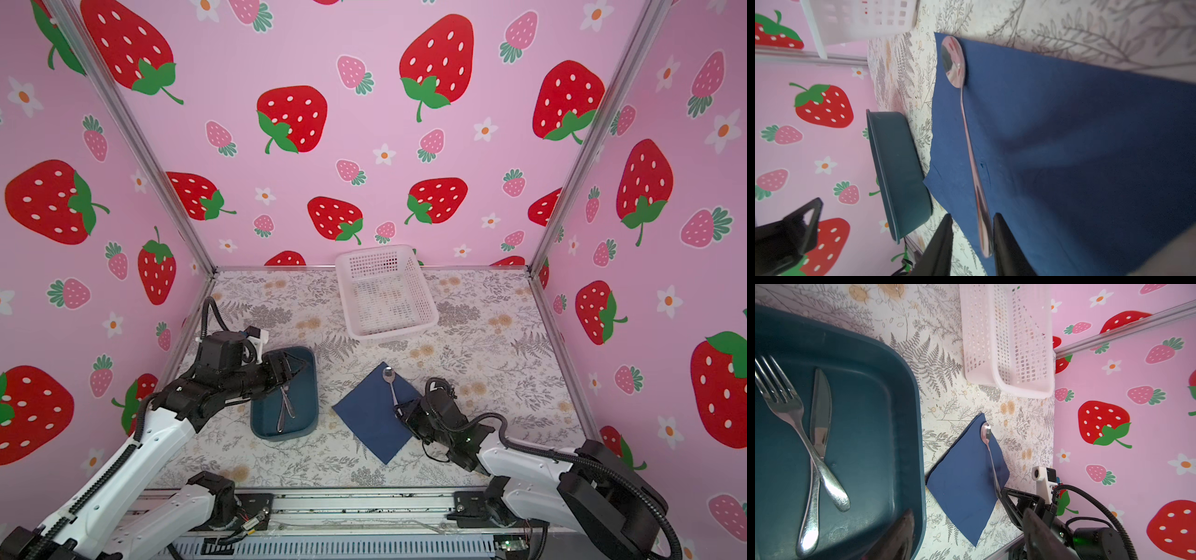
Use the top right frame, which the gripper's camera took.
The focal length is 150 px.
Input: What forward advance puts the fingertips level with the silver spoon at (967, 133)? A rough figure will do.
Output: Around 6 cm.
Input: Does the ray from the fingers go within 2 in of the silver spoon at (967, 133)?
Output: Yes.
